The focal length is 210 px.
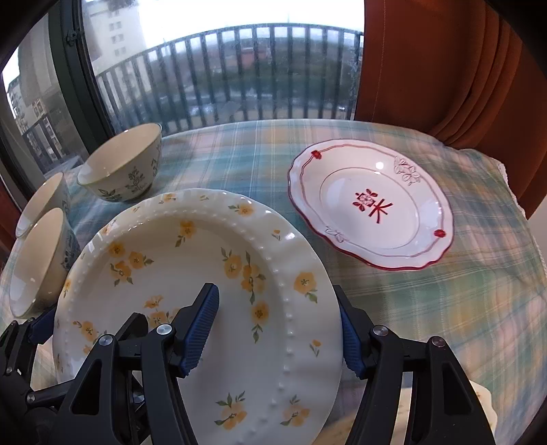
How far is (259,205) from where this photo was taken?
12.7cm

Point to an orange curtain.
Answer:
(445,68)

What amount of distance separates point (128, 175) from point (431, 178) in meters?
0.334

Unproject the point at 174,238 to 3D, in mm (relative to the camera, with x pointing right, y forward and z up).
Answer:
(-70, 138, -11)

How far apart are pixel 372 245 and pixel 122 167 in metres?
0.250

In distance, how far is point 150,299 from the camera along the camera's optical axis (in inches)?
4.77

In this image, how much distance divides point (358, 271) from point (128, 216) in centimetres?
19.2

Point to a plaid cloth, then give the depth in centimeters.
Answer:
(445,308), 13.1 centimeters

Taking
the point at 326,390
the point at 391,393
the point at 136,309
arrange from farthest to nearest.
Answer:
the point at 136,309 > the point at 326,390 > the point at 391,393

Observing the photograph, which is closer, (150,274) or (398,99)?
(150,274)

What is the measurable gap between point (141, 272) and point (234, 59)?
46.2 centimetres

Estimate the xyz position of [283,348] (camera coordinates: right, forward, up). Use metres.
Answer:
(0.004, 0.079, -0.054)

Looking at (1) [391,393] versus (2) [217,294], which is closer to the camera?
(1) [391,393]

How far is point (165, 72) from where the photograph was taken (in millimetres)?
365

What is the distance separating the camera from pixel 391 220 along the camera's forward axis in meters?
0.190

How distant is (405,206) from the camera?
199 millimetres

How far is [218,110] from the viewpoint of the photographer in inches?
18.42

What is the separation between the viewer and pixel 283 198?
21.8 centimetres

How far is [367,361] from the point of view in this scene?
2.30 inches
